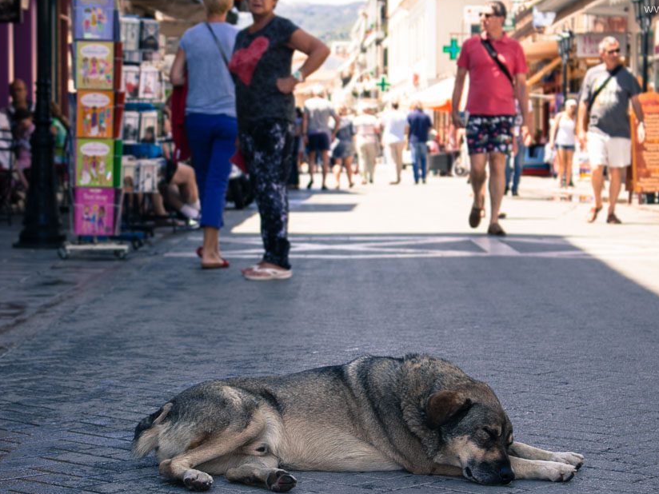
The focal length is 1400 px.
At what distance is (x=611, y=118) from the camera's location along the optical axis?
15.9m

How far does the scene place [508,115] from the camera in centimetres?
1374

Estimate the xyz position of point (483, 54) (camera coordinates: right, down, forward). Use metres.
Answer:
(1.53, -1.91, 13.85)

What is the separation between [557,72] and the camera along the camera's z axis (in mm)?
44971

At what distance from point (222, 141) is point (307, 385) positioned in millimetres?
6324

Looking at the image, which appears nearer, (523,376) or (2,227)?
(523,376)

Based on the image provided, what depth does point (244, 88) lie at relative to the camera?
10149 millimetres

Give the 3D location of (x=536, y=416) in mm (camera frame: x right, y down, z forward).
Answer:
(785, 642, 5297)

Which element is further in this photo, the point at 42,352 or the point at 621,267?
the point at 621,267

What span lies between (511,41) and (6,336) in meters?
7.75

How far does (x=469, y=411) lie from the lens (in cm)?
425

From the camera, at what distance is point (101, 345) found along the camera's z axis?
7.17 m

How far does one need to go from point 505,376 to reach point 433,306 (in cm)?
252

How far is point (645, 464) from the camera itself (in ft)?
15.0

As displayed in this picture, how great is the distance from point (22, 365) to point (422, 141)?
26263mm

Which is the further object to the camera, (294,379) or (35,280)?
(35,280)

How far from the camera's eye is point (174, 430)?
4.30 metres

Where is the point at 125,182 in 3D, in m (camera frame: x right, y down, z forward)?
(-1.87, -0.59, 12.88)

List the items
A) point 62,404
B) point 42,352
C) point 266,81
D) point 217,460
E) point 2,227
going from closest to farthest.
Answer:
point 217,460, point 62,404, point 42,352, point 266,81, point 2,227

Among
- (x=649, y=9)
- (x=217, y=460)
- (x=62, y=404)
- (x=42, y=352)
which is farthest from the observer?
(x=649, y=9)

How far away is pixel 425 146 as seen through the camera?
3262 cm

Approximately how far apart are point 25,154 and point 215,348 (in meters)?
11.3

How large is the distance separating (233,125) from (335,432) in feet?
21.3
